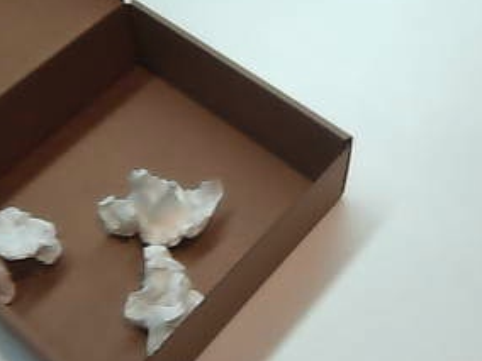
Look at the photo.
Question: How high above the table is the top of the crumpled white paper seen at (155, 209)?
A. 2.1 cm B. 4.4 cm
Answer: B.

